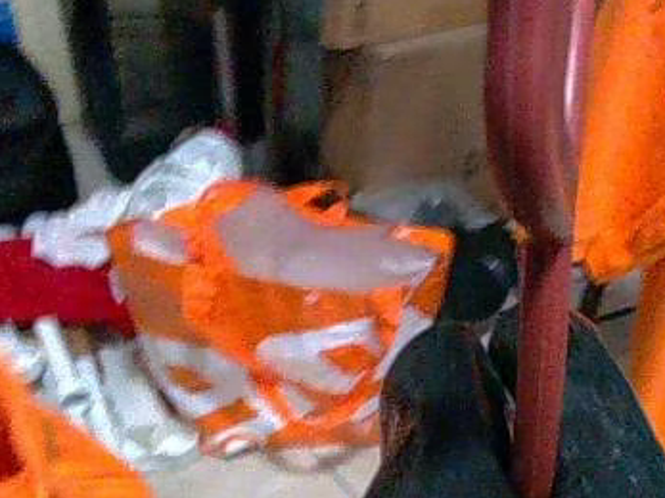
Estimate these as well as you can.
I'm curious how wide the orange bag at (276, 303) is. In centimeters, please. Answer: 33.5cm
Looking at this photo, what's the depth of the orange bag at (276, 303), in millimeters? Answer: 795mm
